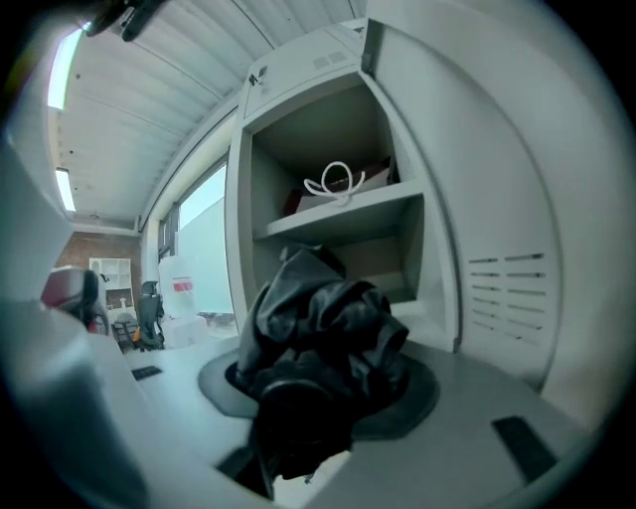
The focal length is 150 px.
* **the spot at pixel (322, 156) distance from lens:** 0.358 m.
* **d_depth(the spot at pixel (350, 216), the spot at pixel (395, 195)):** 0.049 m.
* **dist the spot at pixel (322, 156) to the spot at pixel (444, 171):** 0.334 m.
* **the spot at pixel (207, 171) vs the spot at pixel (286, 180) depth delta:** 1.180 m.
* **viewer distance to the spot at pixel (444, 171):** 0.102 m.
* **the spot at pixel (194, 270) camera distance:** 1.595 m.
